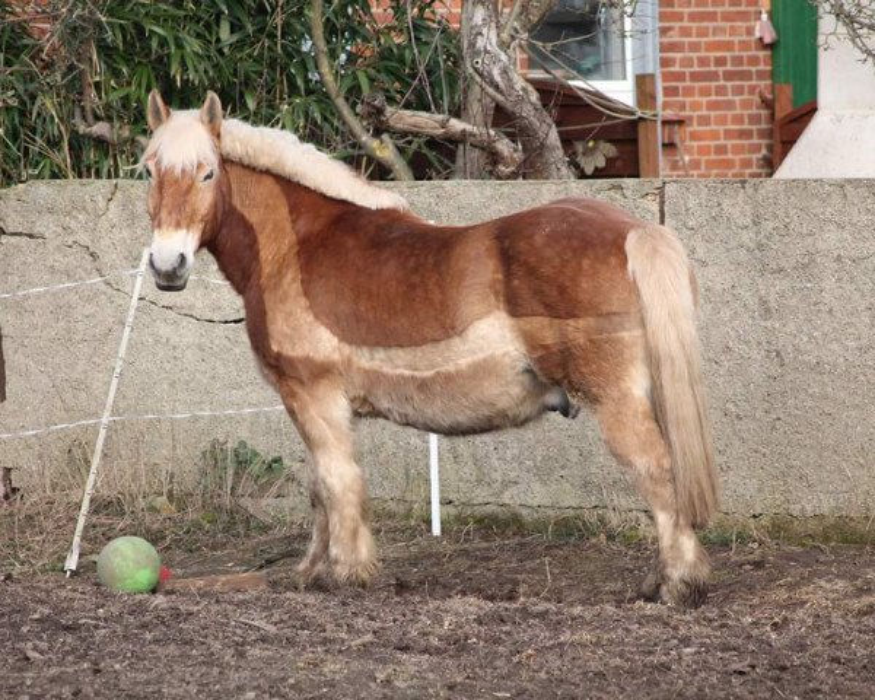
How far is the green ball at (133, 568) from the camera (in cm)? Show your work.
Endpoints: (96, 564), (161, 564)
Physical size: about 27.7 cm
Apparent size = 161 - 96 = 65 px
Focal length: about 2900 px
Distance from the camera = focal length * physical size / apparent size = 2900 * 27.7 / 65 = 1235.8 cm
